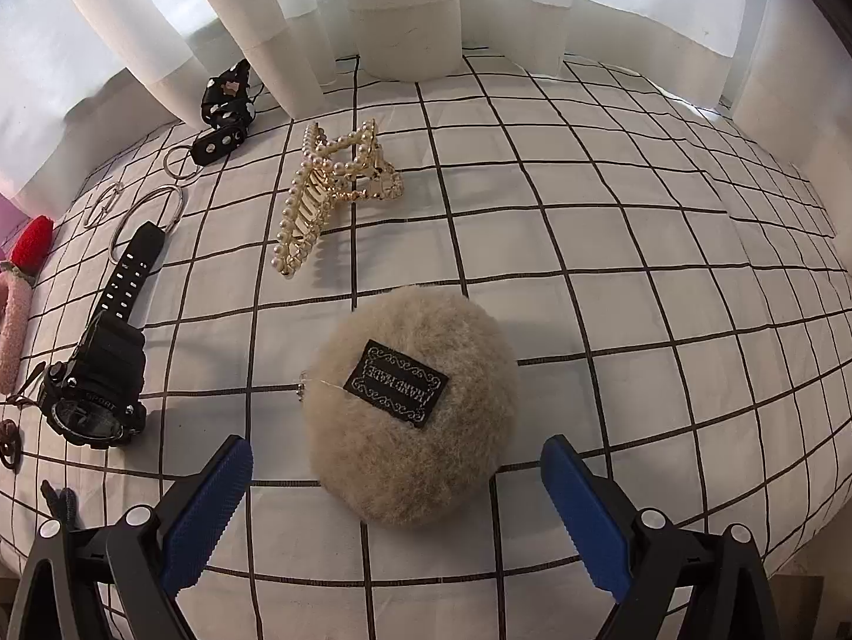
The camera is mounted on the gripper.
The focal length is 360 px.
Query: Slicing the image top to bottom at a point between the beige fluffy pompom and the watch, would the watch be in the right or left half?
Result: left
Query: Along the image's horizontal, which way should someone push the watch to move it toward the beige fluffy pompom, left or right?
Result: right
